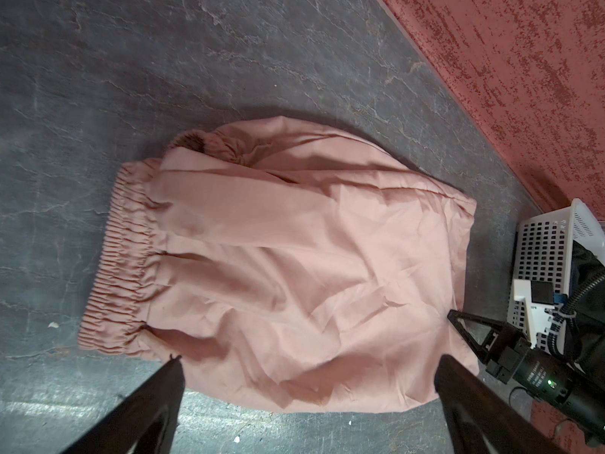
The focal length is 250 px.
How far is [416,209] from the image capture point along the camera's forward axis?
337 millimetres

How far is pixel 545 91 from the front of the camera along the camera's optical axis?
0.428 m

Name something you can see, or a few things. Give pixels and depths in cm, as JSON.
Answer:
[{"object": "white perforated basket", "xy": [543, 252], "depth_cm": 52.4}, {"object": "gathered waistband", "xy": [119, 271], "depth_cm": 20.2}]

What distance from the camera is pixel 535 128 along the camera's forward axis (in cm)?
50.0

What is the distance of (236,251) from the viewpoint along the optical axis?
0.744 feet

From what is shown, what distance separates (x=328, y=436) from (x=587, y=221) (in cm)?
70.6

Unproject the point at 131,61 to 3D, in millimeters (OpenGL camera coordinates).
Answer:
(-146, 132, -222)

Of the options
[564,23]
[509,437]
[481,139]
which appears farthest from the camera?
[481,139]

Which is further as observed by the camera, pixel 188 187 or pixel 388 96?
pixel 388 96

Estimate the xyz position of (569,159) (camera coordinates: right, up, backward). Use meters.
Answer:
(0.580, 0.137, -0.534)

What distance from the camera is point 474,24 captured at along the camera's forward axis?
0.384 meters

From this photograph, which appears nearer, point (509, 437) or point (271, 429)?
point (509, 437)

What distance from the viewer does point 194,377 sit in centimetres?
21.2

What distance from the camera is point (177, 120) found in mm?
239

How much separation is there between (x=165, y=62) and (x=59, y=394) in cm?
26.5

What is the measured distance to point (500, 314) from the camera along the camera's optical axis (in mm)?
553

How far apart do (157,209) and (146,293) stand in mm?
64

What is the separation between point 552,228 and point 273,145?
2.024ft
